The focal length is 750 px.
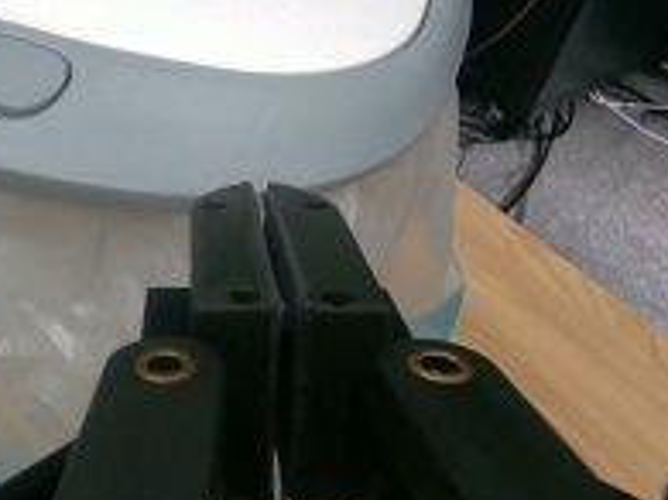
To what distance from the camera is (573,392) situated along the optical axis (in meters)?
0.458

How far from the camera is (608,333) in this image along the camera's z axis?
502 millimetres

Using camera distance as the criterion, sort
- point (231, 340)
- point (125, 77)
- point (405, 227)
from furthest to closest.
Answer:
1. point (405, 227)
2. point (125, 77)
3. point (231, 340)

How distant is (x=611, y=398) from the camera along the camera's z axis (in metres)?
0.461

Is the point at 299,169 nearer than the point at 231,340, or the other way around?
the point at 231,340

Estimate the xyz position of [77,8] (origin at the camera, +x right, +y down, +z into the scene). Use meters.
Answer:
(-0.056, -0.053, 0.155)

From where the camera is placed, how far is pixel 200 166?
136 millimetres

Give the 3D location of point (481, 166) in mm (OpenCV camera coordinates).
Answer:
(309, -185, 1710)

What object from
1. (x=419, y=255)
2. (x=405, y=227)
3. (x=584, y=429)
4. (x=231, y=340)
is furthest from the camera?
(x=584, y=429)

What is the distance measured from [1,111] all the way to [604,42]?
1819mm

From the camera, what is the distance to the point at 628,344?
0.500m

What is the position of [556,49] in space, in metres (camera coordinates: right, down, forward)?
(0.441, -0.410, 1.614)

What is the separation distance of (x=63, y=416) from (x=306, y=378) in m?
0.103

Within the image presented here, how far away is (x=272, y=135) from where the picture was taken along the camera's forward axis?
0.145 metres

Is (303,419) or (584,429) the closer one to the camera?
(303,419)

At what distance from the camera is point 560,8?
5.076ft

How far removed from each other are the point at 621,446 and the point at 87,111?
383mm

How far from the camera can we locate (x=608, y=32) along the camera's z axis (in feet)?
5.718

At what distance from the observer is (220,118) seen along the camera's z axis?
0.471 feet

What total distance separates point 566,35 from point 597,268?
1.534 feet

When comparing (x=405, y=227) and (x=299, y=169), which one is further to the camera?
(x=405, y=227)

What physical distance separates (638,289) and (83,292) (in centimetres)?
151.1
